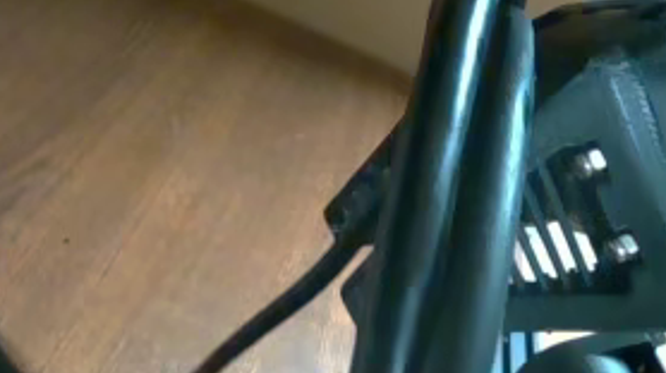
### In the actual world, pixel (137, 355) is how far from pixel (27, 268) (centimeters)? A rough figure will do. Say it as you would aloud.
Nine centimetres.

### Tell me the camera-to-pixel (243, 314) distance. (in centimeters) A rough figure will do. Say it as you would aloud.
Fifty-two centimetres.

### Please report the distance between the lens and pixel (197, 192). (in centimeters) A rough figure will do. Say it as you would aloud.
Sixty centimetres.

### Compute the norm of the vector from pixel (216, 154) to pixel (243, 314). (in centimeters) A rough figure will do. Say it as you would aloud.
Seventeen centimetres.

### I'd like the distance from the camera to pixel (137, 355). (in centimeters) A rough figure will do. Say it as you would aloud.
Forty-six centimetres.

